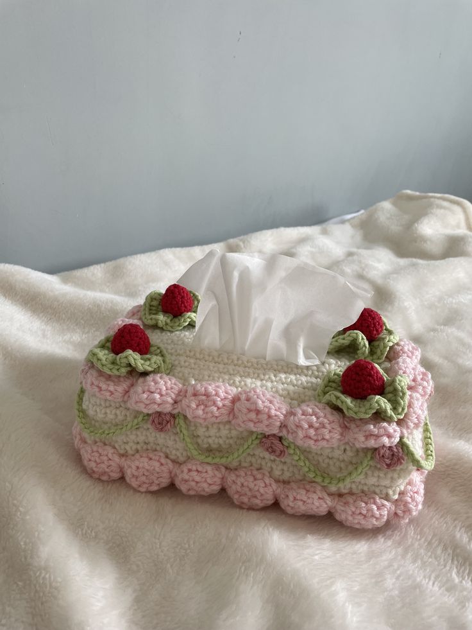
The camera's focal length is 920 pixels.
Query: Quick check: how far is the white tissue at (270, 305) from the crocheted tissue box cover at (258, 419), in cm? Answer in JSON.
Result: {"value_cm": 8.9}
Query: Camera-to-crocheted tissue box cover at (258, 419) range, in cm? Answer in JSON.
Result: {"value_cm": 59.6}
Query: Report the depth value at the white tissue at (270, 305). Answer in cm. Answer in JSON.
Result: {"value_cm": 64.4}
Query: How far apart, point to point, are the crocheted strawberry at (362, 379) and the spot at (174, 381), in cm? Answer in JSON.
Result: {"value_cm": 12.7}
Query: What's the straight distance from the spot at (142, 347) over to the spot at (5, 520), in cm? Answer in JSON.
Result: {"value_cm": 14.6}
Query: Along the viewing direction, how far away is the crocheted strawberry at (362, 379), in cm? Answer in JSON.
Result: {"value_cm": 59.8}
